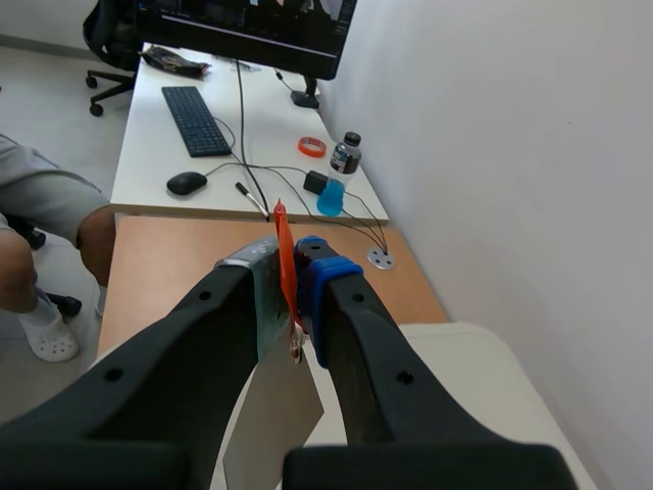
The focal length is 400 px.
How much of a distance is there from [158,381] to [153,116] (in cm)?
123.2

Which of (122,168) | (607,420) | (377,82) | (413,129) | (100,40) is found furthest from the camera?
(100,40)

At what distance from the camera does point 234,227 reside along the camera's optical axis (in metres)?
0.91

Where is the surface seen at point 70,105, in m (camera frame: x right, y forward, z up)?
(-1.463, 2.199, 0.764)

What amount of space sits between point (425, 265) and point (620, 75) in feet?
1.80

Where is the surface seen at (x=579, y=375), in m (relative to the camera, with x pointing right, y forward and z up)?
(0.387, 0.620, -0.209)

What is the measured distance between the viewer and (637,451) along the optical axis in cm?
54.4

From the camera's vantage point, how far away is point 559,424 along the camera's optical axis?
2.130 ft

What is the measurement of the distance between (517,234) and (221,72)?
1221 mm

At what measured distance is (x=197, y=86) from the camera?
134.1 cm

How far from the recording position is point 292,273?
11.6cm

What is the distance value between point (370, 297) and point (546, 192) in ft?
2.26

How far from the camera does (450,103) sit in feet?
2.96

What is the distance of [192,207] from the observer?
2.958 ft

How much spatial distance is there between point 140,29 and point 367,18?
67.7cm

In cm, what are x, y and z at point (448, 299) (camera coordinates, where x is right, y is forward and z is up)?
(26.2, 90.7, -13.0)

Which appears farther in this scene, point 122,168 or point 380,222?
point 380,222

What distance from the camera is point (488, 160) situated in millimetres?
796

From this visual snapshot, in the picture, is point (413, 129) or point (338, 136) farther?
point (338, 136)

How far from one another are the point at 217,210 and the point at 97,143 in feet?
4.98

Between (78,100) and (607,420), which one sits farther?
(78,100)

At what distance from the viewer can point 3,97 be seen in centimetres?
208.5

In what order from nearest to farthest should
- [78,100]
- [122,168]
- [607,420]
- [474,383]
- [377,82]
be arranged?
[474,383], [607,420], [122,168], [377,82], [78,100]
